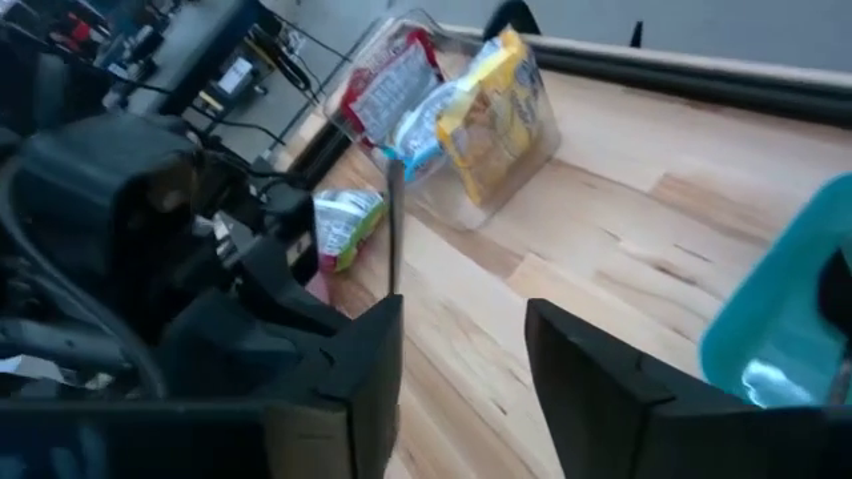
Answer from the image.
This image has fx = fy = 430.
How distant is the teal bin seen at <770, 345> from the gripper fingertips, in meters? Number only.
0.254
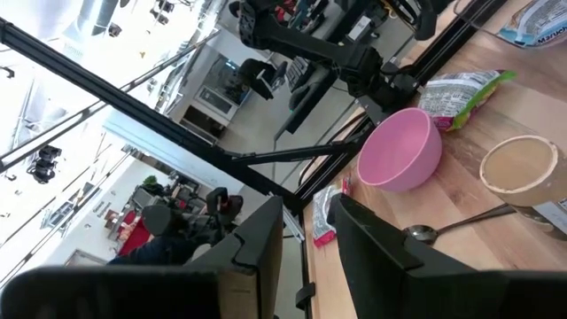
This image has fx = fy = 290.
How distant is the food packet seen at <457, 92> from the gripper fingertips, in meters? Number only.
0.442
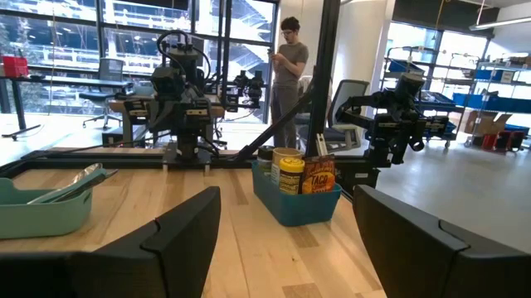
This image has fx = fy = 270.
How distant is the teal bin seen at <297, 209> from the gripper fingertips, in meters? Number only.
0.374
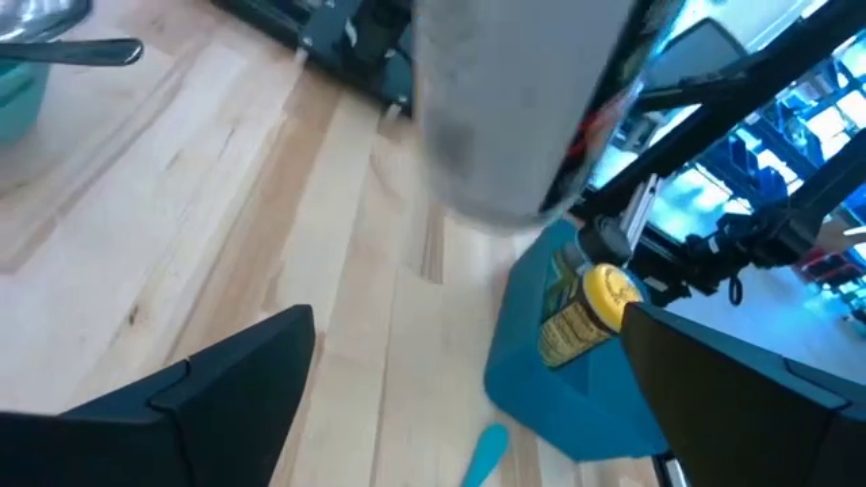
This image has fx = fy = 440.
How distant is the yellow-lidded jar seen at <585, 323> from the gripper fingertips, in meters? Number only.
0.208
